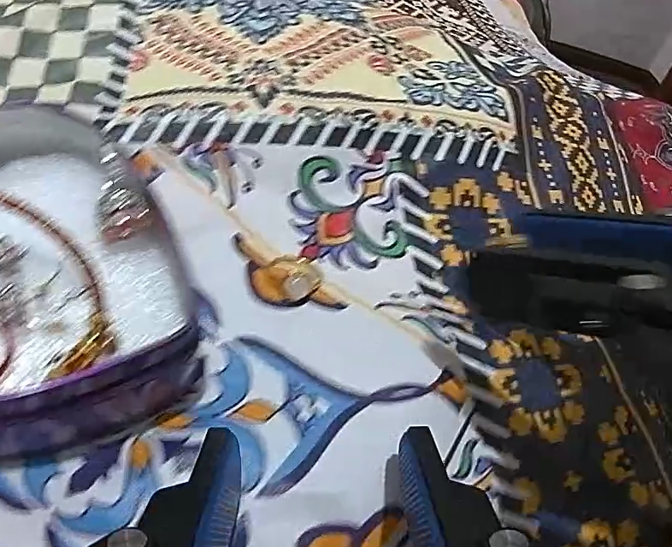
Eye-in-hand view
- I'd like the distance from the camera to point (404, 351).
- About 6.3 inches from the camera.
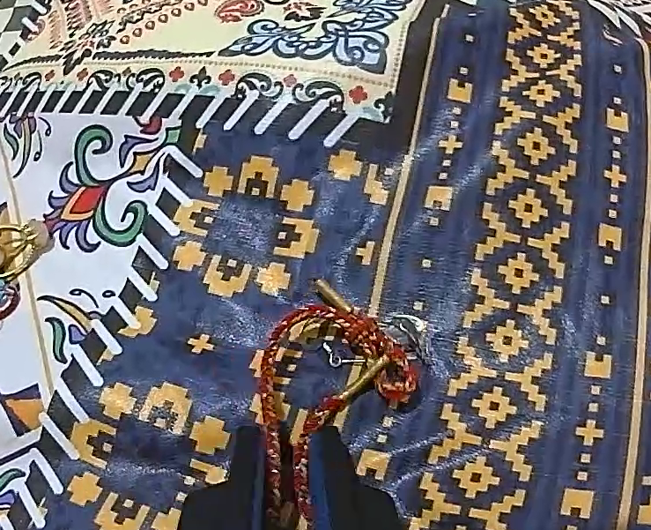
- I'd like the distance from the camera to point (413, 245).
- About 5.6 inches from the camera.
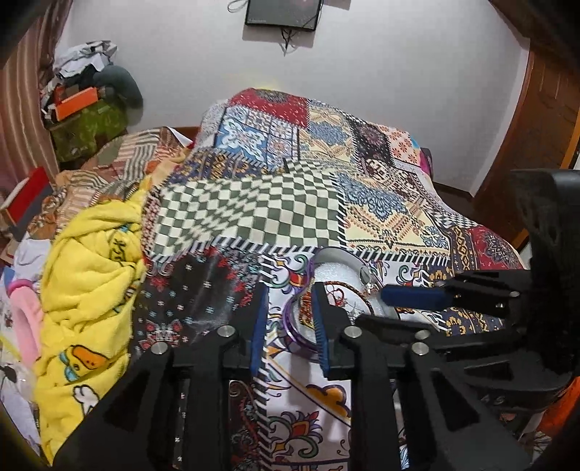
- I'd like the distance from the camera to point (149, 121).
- About 47.5 inches from the camera.
